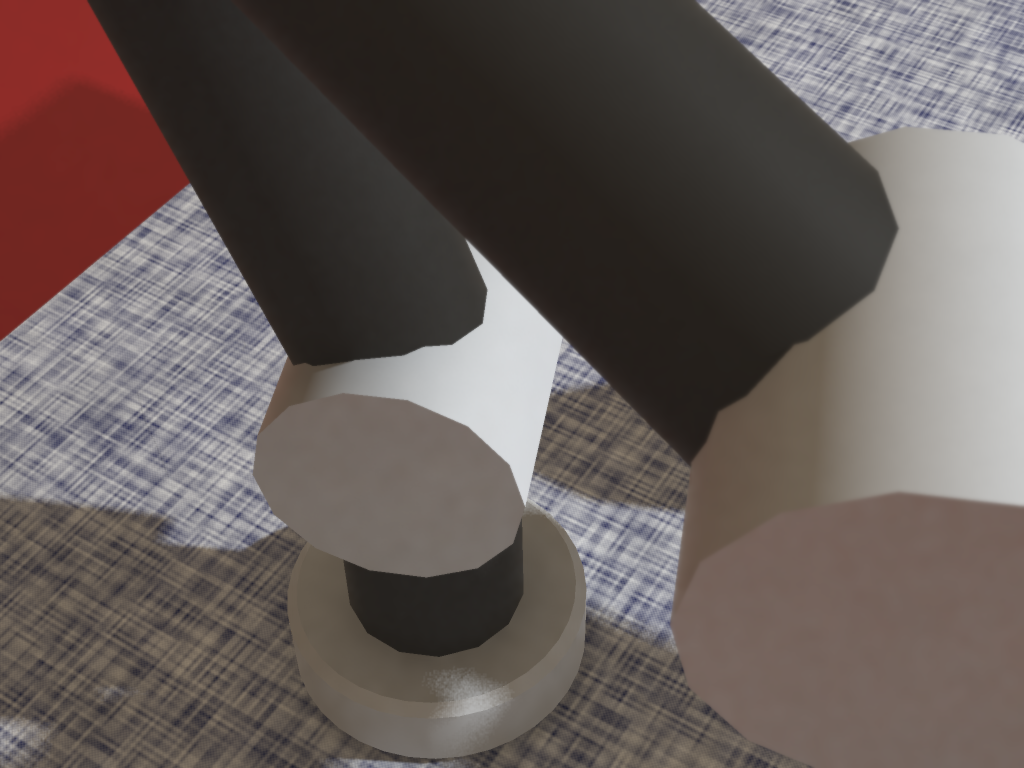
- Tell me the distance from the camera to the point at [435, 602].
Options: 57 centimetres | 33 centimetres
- 57 centimetres
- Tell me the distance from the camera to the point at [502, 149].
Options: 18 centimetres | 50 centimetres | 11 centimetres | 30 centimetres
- 30 centimetres
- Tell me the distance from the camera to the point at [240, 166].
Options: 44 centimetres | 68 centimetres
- 44 centimetres
